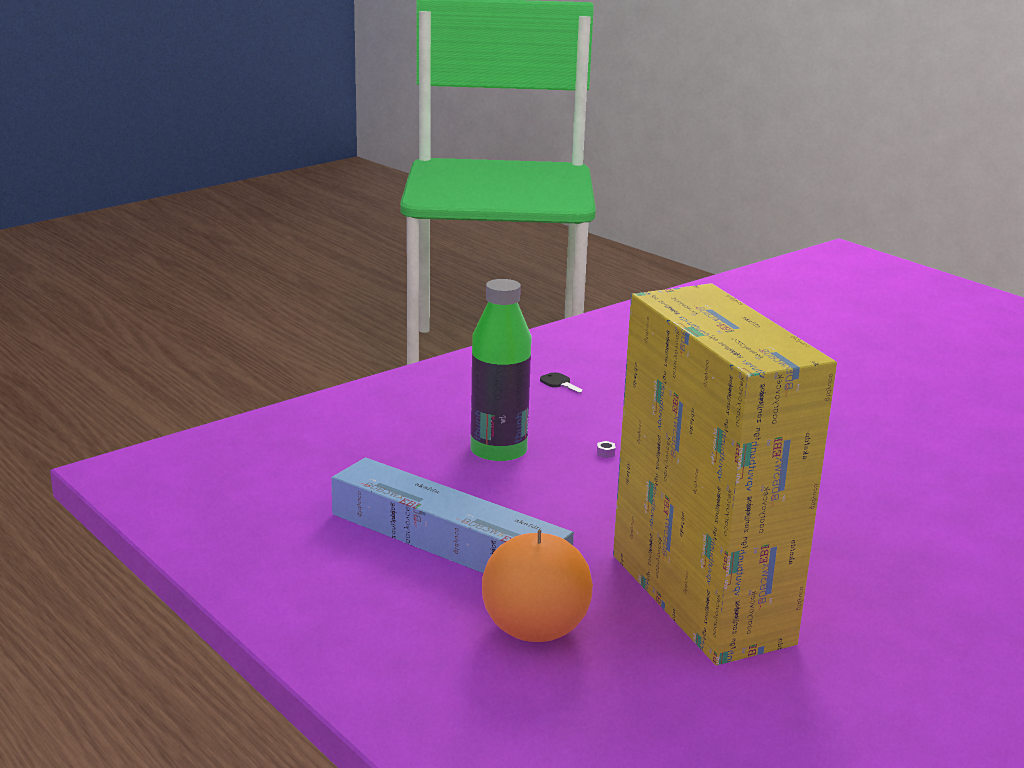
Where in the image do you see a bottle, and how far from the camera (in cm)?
(500, 376), 119.0 cm

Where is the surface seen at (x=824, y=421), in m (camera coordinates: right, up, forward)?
(0.208, -0.025, 0.901)

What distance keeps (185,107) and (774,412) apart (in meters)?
3.982

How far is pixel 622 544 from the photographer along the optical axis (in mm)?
1062

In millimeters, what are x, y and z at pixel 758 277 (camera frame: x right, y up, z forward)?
(308, 133, 1693)

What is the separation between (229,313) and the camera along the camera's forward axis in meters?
3.630

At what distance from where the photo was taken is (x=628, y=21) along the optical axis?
13.129 feet

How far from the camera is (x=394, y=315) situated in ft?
11.978

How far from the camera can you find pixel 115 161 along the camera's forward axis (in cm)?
441.7

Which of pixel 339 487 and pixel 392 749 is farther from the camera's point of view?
pixel 339 487

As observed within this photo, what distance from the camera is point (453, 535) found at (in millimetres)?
1056

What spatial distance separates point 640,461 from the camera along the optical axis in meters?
1.013

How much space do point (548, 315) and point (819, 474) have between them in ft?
9.115

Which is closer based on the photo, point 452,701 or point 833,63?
point 452,701

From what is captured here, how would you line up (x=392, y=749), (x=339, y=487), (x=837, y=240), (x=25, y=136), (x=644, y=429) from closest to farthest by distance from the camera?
(x=392, y=749)
(x=644, y=429)
(x=339, y=487)
(x=837, y=240)
(x=25, y=136)

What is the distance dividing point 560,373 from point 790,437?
52.3 cm

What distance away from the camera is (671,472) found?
971mm

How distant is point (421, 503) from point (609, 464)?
0.219 metres

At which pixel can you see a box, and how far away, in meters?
(429, 513), 1.063 meters
